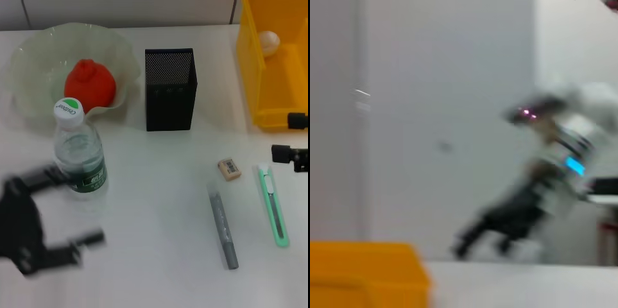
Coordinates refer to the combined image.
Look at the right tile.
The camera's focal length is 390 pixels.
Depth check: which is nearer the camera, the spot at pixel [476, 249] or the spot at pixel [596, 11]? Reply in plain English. That would be the spot at pixel [476, 249].
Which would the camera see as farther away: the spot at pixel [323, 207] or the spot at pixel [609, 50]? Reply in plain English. I think the spot at pixel [609, 50].
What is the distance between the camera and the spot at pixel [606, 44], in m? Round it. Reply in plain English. Somewhere near 2.6 m.
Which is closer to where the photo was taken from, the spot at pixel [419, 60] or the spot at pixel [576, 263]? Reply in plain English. The nearer one is the spot at pixel [419, 60].
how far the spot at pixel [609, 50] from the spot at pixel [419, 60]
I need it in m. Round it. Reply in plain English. My estimate is 2.1 m.
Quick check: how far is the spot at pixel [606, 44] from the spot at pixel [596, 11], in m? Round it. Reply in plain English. It's about 0.2 m.
